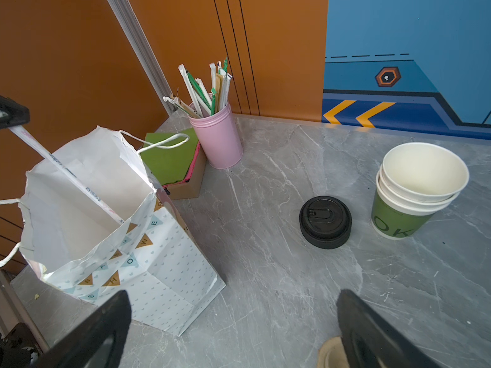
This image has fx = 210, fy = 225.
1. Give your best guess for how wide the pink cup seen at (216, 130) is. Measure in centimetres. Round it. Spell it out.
ten centimetres
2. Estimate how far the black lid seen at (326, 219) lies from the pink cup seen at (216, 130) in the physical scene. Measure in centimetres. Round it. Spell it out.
thirty centimetres
